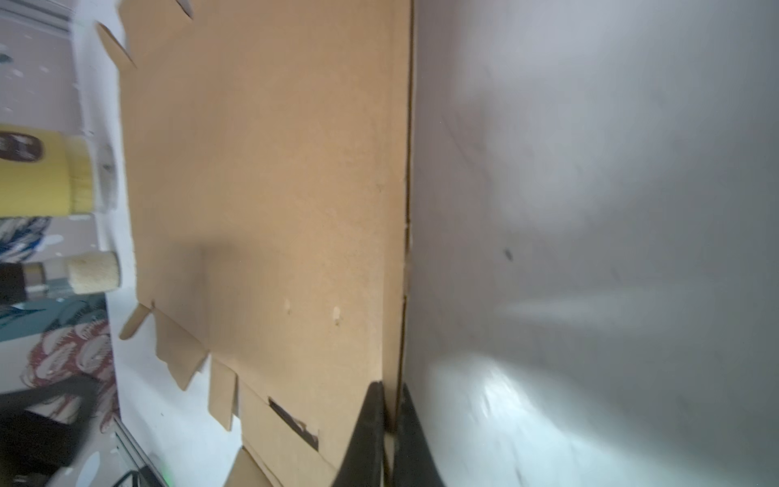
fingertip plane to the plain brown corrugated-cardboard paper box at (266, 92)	9.7 centimeters
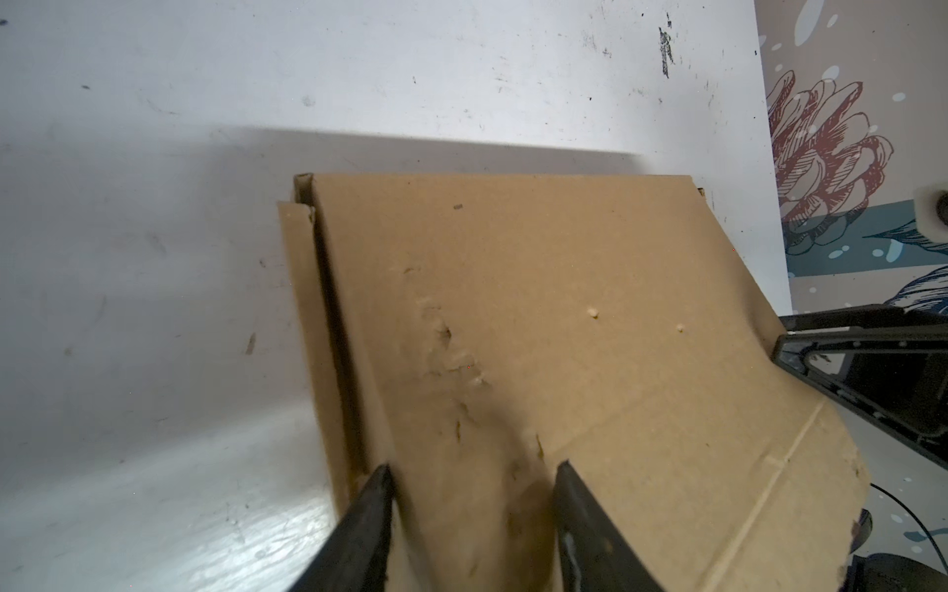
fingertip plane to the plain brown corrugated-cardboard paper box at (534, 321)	4.6 centimeters
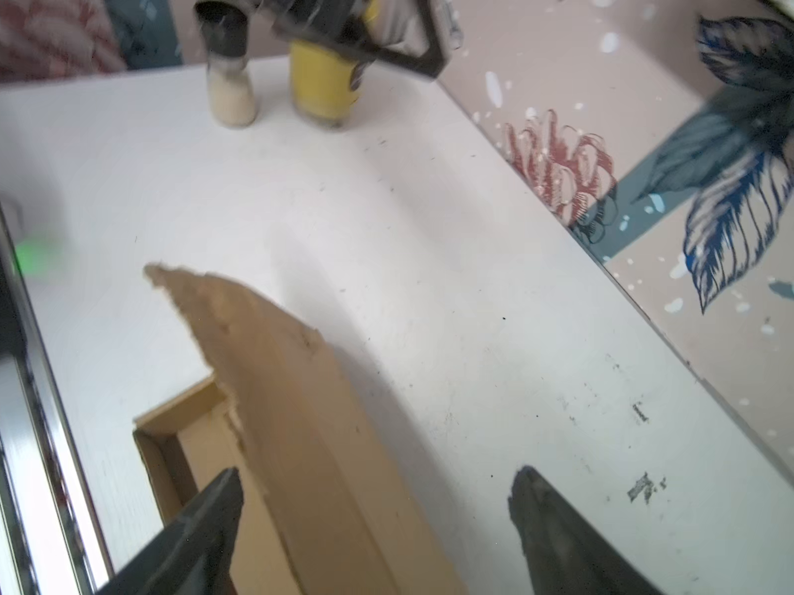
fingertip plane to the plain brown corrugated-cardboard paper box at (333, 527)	1.9 centimeters
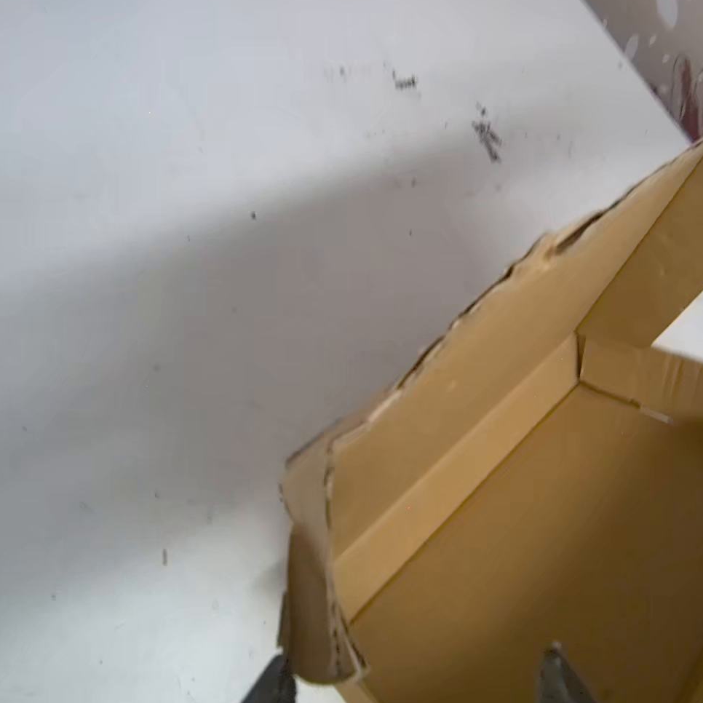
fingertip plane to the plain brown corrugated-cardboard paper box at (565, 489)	19.0 centimeters
